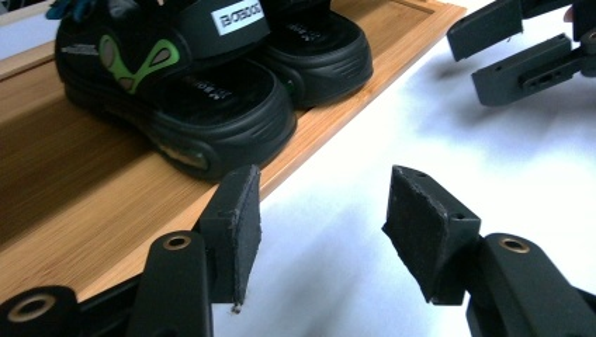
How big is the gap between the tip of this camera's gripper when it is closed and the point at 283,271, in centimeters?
5.1

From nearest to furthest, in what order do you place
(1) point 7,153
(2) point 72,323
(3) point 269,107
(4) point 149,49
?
(2) point 72,323 < (4) point 149,49 < (3) point 269,107 < (1) point 7,153

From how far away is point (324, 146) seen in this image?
0.187 metres

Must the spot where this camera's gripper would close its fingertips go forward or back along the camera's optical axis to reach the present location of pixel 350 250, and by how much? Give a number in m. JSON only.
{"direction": "forward", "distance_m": 0.033}

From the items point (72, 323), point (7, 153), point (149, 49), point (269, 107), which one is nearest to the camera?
point (72, 323)

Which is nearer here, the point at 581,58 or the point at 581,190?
the point at 581,58

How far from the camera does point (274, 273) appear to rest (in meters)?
0.140

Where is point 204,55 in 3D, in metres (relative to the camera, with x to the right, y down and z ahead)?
(-0.038, -0.046, 0.124)

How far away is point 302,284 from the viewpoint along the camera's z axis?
0.448ft

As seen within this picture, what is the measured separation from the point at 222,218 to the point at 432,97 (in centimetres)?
19.0

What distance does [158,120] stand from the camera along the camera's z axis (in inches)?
5.83

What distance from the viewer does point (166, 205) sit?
6.12 inches

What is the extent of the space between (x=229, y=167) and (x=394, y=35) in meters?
0.192

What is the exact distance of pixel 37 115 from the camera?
19.7 cm

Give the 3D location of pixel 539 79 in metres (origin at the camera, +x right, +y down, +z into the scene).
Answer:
(0.122, -0.045, 0.153)

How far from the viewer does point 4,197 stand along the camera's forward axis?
15.8 centimetres

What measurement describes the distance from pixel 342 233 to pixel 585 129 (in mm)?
177

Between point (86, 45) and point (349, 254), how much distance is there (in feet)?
0.551

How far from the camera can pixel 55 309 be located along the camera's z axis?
52 millimetres

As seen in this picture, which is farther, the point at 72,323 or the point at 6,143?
the point at 6,143

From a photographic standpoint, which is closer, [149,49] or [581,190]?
[149,49]

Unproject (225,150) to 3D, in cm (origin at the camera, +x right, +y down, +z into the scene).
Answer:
(-3.4, -0.8, 14.4)

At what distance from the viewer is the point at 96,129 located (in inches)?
7.41

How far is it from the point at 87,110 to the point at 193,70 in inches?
4.30

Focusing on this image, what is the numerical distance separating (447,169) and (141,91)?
0.168m

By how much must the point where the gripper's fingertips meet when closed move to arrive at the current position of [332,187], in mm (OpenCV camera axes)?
(9, 3, 55)

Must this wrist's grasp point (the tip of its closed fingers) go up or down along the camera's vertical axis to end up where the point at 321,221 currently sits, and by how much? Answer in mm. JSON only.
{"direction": "down", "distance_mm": 19}
